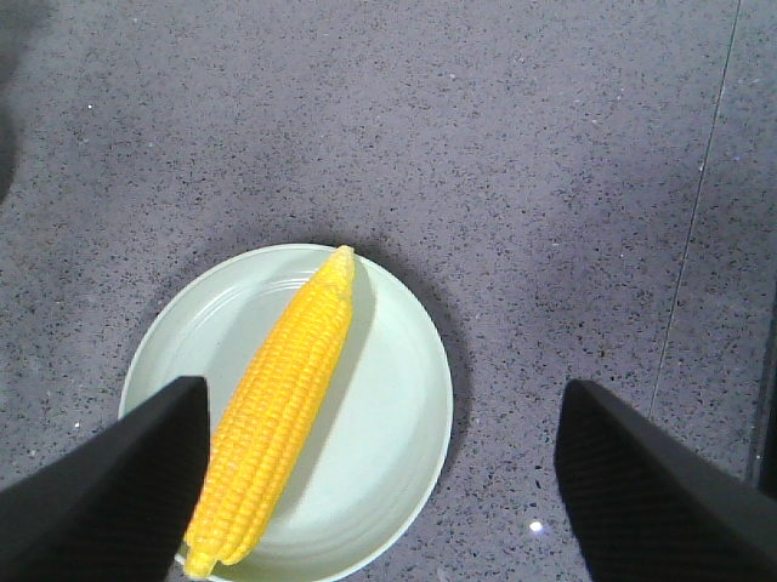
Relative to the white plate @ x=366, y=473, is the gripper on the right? Yes.
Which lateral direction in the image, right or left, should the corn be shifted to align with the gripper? right
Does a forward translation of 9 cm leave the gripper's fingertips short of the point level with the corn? Yes.
